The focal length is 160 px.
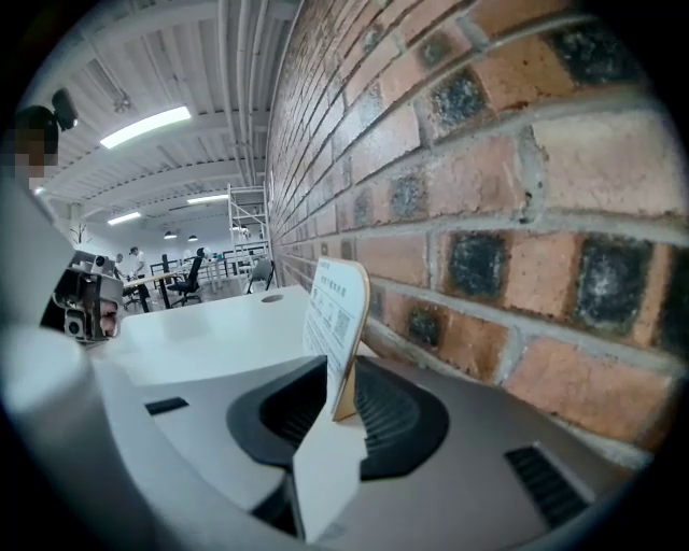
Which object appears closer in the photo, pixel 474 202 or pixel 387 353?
pixel 474 202

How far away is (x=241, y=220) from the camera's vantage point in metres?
2.450

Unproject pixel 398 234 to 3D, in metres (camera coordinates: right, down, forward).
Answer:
(0.054, -0.039, 0.153)

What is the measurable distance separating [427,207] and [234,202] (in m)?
3.067

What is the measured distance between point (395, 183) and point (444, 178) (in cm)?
5.3

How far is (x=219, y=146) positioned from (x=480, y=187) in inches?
156.31

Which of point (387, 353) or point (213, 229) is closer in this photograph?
point (387, 353)

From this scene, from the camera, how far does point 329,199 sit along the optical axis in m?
0.287

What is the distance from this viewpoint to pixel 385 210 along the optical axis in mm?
163

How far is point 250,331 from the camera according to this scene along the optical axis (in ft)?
0.858

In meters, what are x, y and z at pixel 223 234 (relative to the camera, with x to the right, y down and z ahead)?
(-3.596, -1.184, 4.108)

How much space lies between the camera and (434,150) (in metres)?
0.097

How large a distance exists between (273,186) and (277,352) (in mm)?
1440

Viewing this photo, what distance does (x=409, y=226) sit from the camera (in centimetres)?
13.9

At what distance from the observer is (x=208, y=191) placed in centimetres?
351.6

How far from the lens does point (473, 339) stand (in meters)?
0.097

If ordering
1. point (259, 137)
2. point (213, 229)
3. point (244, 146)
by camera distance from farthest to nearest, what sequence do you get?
1. point (213, 229)
2. point (259, 137)
3. point (244, 146)

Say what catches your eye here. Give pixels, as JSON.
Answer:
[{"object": "card stand", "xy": [335, 307]}]
